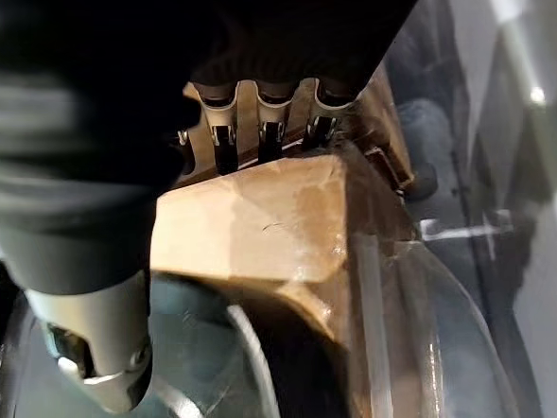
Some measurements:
| the spot at (136, 300)/the spot at (269, 284) farther from lens | spot at (269, 284) |
| camera-to-spot at (330, 284) distance (cm) | 10.3 |
| depth reading for the spot at (135, 305) (cm) | 6.9 |
